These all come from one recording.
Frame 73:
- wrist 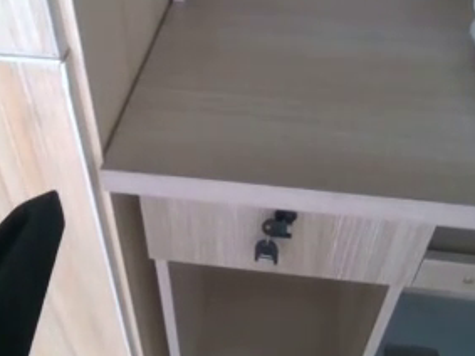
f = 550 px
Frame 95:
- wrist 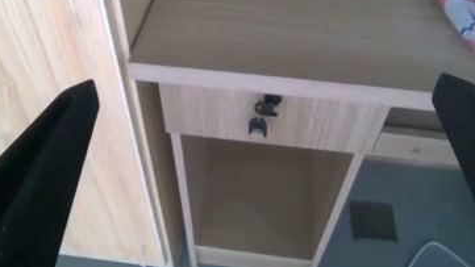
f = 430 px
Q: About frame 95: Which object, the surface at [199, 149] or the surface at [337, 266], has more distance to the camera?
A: The surface at [337, 266]
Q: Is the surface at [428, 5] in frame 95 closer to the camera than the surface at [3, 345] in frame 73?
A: No
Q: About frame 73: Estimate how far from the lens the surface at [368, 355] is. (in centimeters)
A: ~70.1 cm
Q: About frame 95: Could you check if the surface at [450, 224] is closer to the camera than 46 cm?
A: No
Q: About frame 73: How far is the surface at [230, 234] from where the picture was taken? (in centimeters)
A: ~53.8 cm
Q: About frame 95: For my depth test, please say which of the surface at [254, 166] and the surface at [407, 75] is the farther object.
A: The surface at [254, 166]
